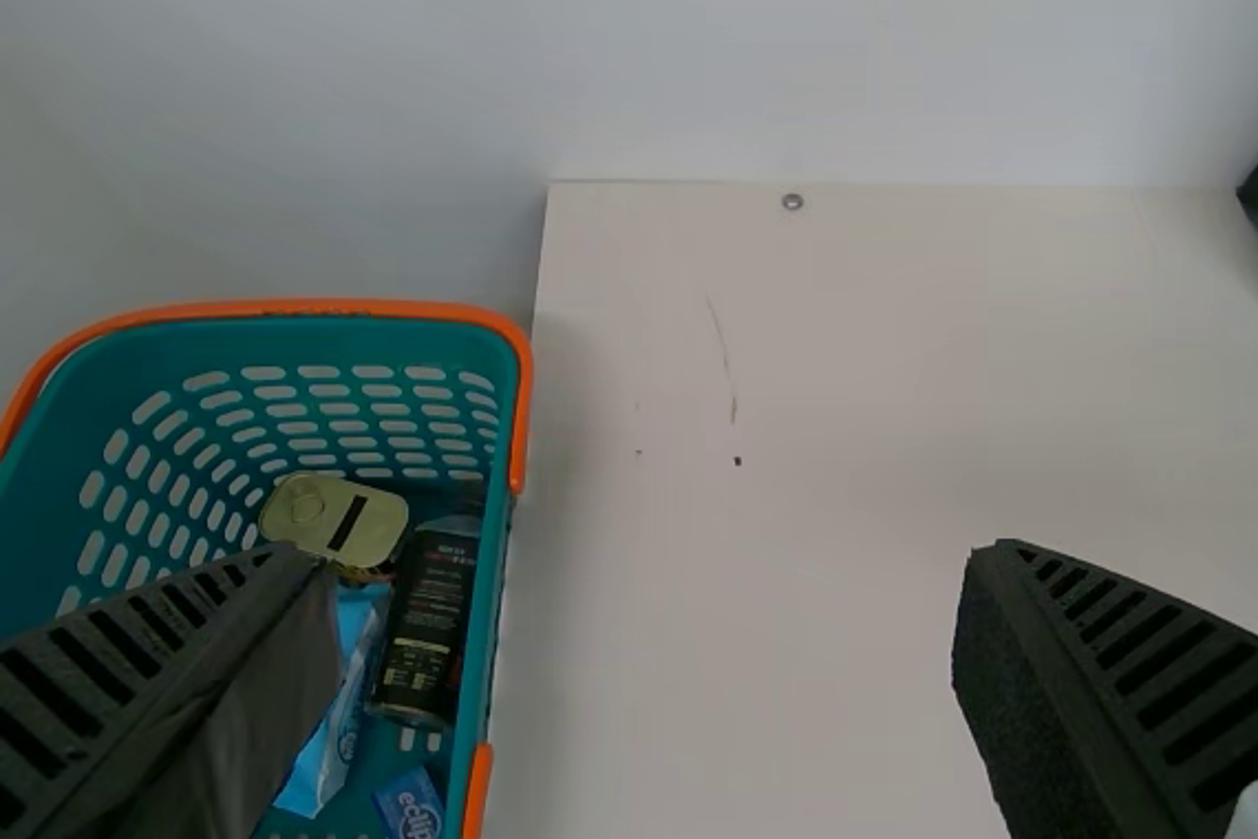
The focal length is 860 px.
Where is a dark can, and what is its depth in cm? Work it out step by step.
Pixel: (424, 623)
Endpoints: (409, 722), (449, 532)
Span in pixels = sqrt((449 - 409)^2 + (722 - 532)^2) = 194 px
True span: about 12.1 cm
Distance = focal length * true span / span in pixels = 860 * 12.1 / 194 = 53.6 cm
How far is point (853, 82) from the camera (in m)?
0.53
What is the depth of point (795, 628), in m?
0.46
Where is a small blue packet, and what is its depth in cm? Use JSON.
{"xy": [413, 831], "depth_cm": 51.8}
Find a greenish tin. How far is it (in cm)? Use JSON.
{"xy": [338, 519], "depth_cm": 58.7}
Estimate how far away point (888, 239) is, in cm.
57.6
